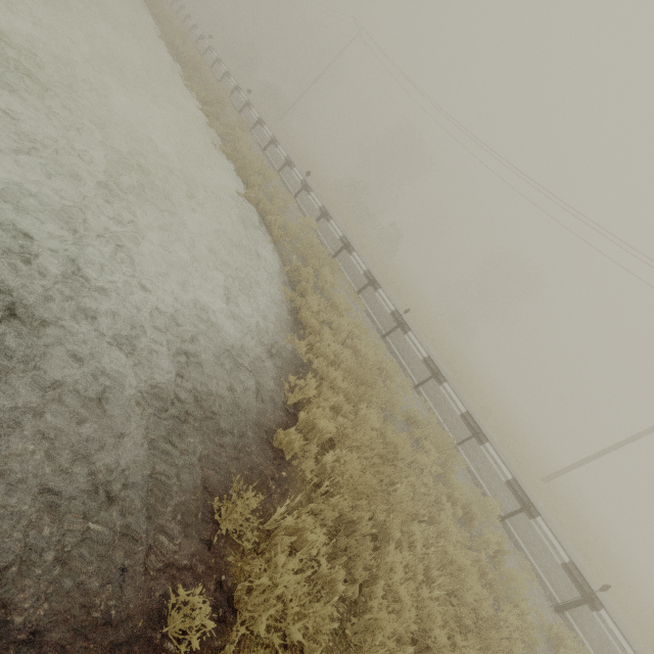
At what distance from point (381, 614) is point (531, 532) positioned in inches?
357

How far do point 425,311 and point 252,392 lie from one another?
26.8 meters

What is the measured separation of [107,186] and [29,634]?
5681mm

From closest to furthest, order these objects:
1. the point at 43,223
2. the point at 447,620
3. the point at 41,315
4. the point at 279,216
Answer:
1. the point at 41,315
2. the point at 43,223
3. the point at 447,620
4. the point at 279,216

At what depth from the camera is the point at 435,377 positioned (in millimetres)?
10383

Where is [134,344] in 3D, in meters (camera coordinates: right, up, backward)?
(-2.16, -0.20, -3.66)

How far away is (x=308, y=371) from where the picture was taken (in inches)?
243

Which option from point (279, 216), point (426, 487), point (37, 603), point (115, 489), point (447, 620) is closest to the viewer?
point (37, 603)

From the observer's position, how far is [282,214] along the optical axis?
1169 centimetres

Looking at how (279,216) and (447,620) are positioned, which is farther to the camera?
(279,216)

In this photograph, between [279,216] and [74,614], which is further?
[279,216]

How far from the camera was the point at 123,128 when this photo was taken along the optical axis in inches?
289

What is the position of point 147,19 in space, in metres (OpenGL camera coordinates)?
(-9.61, 16.46, -17.53)

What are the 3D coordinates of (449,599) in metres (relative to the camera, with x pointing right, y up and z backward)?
(1.72, -3.84, -4.61)

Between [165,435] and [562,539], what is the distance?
52.4ft

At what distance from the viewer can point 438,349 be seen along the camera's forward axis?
21.4 meters

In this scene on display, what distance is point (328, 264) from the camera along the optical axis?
10.3 meters

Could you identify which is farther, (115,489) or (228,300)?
(228,300)

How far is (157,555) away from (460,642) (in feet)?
12.1

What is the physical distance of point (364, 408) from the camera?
580 cm

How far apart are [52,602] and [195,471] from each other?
1307 mm

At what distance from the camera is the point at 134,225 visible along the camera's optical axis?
5180 mm

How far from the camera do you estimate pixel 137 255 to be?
4.73 m
